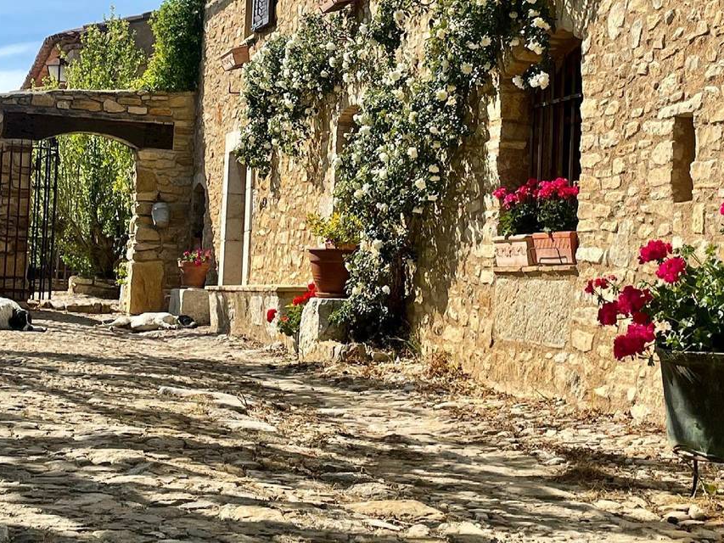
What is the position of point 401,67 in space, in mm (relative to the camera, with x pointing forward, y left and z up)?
(7926, -316, 1649)

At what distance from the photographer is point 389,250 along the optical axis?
763 cm

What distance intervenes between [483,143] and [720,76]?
234cm

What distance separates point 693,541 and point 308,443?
1.92 metres

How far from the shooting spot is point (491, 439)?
15.8 ft

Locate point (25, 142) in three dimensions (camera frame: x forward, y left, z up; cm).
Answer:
(1281, 437, 167)

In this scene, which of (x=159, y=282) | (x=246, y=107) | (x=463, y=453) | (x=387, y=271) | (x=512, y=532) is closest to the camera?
(x=512, y=532)

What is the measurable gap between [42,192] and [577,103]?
12516 millimetres

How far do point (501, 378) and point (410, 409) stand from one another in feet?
2.56

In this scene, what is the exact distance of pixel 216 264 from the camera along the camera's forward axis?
13135 millimetres

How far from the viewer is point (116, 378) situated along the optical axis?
6.25 metres

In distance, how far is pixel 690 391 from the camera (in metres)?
3.46

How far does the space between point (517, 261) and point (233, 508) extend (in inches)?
133

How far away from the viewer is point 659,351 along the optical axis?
3543 millimetres

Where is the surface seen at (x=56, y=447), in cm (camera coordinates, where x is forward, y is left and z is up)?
(387, 120, -69)

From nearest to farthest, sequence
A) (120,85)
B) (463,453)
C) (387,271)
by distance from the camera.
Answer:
(463,453)
(387,271)
(120,85)

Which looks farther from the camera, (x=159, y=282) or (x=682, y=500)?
(x=159, y=282)

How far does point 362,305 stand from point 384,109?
1541 millimetres

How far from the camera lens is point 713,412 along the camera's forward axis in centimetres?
339

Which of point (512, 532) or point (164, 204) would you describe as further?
point (164, 204)

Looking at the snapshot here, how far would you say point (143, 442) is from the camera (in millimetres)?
3996

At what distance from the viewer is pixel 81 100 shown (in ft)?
44.6

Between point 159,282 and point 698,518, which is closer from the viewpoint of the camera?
point 698,518
